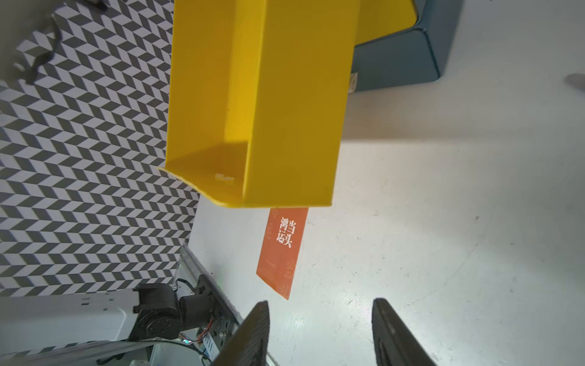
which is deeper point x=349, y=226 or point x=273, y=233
Point x=273, y=233
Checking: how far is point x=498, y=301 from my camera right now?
16.6 cm
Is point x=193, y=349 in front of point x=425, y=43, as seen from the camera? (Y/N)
N
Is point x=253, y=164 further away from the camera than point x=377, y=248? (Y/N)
N
